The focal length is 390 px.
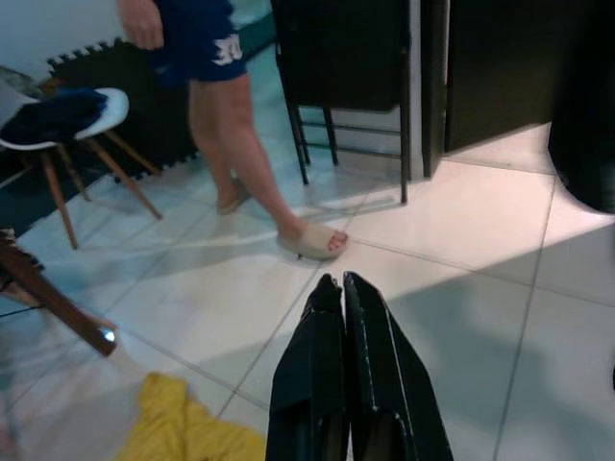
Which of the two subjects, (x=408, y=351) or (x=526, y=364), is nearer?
(x=408, y=351)

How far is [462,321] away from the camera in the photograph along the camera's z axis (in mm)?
905

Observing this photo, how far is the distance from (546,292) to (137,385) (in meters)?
1.01

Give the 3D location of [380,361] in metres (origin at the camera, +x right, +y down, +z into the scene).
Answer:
(0.013, 0.024, 0.071)

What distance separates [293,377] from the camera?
0.07 meters

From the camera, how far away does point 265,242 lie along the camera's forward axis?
1226 millimetres

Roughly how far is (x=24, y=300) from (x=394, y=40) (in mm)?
1121

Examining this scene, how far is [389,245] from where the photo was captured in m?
1.10

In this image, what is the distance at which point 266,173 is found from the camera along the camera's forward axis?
1084 millimetres

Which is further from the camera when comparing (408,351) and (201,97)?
(201,97)

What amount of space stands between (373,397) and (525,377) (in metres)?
0.89

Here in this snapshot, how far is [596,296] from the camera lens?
2.873 ft

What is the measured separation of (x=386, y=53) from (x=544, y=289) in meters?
0.68

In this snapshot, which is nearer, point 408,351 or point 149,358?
point 408,351

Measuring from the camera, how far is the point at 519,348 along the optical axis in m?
0.84

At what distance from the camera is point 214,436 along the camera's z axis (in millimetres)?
834

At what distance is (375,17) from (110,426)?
3.750 ft

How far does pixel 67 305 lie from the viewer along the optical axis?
3.087 feet

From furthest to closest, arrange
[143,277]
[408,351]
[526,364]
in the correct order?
[143,277]
[526,364]
[408,351]

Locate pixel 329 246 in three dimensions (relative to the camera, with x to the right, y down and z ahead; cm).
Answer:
(5.1, 4.6, 108.8)

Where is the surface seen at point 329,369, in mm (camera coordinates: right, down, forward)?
(3, 25, 71)

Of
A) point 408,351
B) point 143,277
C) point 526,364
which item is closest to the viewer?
point 408,351

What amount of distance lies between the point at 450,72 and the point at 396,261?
570 millimetres
